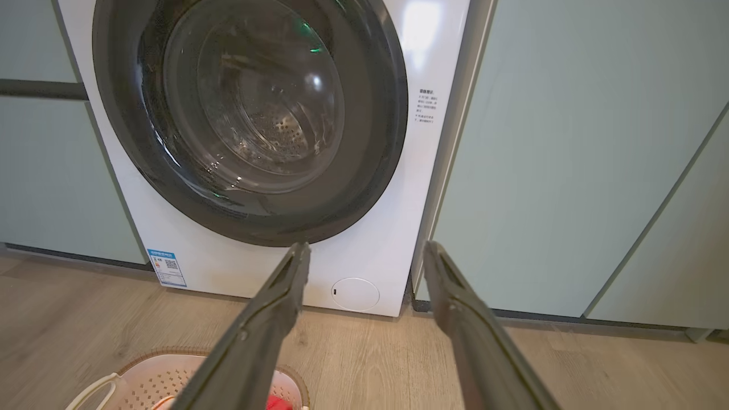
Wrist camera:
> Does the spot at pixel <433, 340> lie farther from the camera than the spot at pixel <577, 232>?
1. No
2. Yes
2
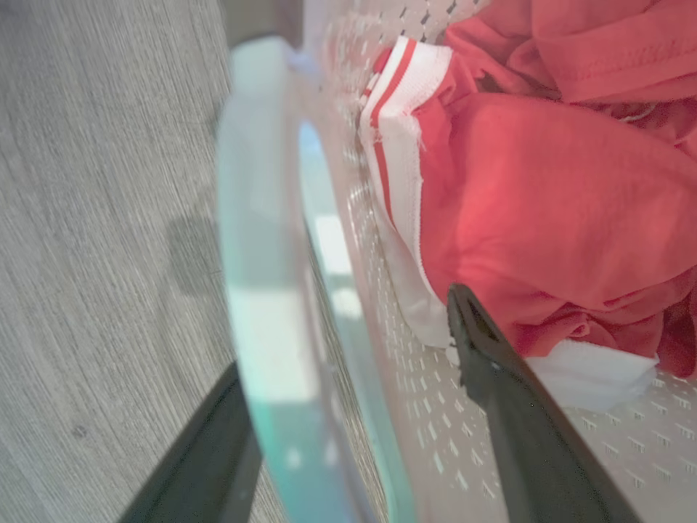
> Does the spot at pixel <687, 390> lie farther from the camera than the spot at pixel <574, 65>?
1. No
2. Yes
2
